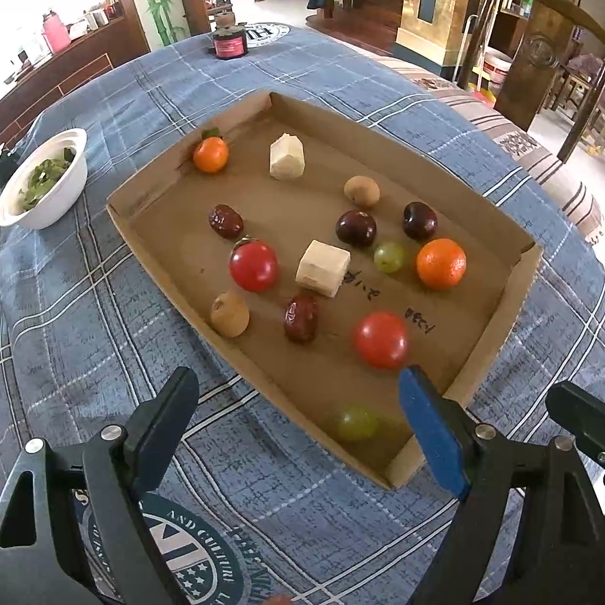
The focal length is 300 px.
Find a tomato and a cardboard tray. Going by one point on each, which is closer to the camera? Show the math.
Tomato: pixel (380, 335), depth ≈ 16.9 cm
Cardboard tray: pixel (459, 329), depth ≈ 19.3 cm
Comparison: 16.9 < 19.3
Closer: tomato
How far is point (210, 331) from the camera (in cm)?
18.0
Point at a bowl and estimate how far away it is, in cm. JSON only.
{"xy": [68, 187], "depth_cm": 24.5}
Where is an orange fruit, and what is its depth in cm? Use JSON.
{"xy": [439, 260], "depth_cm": 18.4}
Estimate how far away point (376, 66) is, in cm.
35.0
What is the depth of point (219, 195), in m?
0.256
